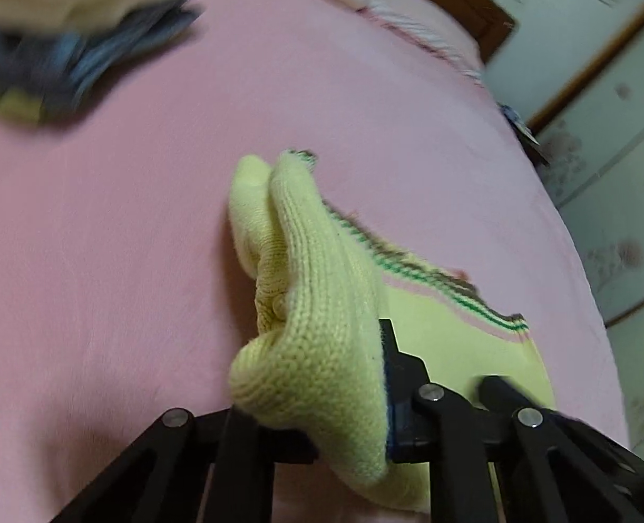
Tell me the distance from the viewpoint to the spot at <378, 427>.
Depth: 7.1 cm.
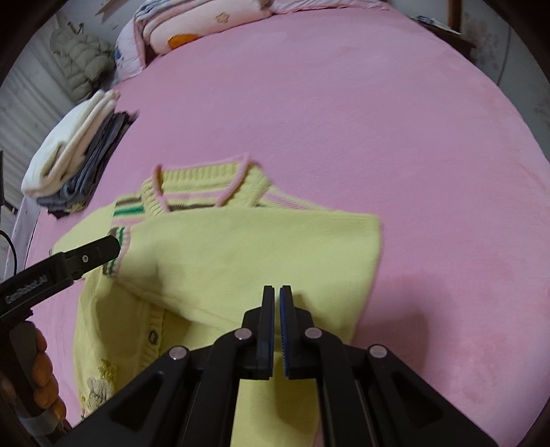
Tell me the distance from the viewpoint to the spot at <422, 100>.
Depth: 19.4 cm.
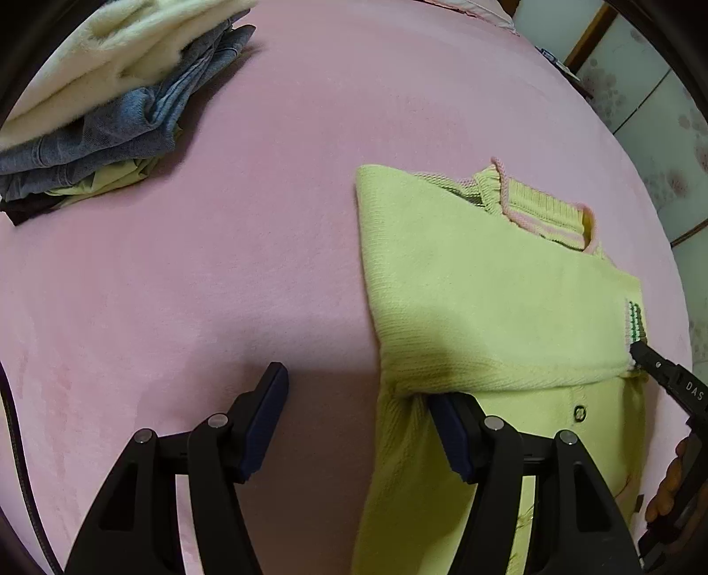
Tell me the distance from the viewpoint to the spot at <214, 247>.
Depth: 13.3 cm.
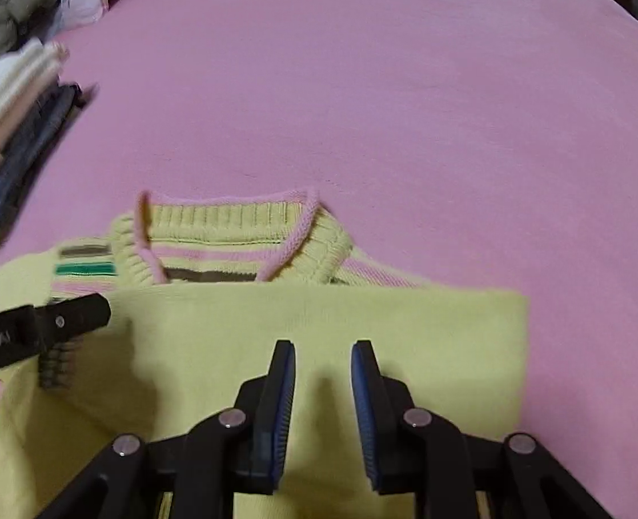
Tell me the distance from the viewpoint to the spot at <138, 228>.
Depth: 21.8 cm.
